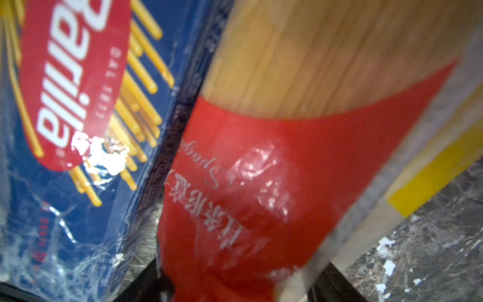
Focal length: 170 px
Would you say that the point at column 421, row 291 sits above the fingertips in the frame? No
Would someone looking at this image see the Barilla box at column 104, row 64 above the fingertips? Yes
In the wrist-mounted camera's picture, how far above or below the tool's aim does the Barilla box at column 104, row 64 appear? Up: 8.8 centimeters
